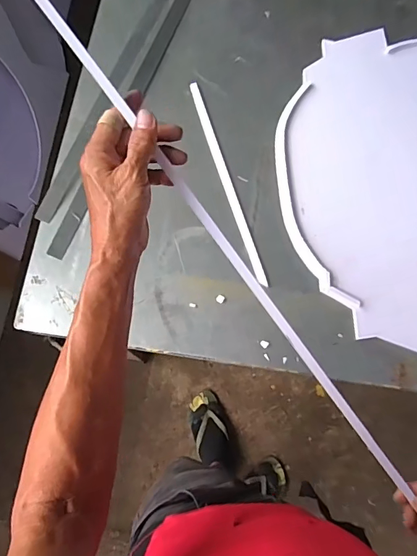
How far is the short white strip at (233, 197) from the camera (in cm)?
70.3
